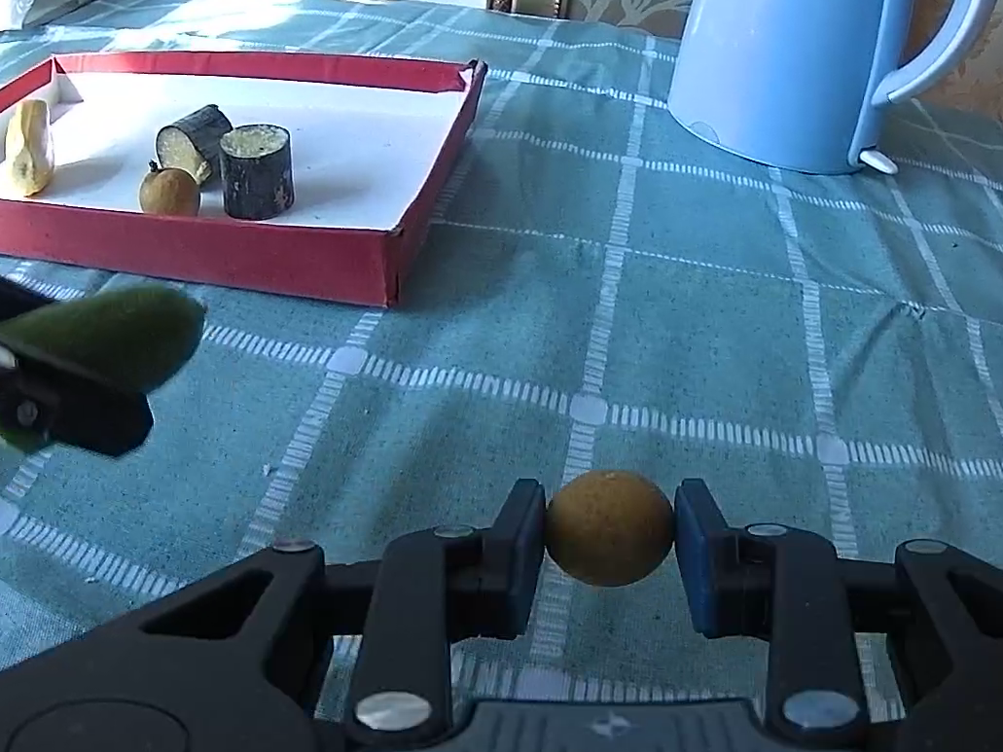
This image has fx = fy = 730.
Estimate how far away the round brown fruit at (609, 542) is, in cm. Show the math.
Real size ≈ 2.3 cm
Edge pixels: (609, 470), (609, 586)
Size in pixels = 586 - 470 = 116 px
Depth = focal length * real size / size in pixels = 730 * 2.3 / 116 = 14.5 cm
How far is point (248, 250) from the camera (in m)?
0.254
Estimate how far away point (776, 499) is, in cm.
23.4
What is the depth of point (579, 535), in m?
0.133
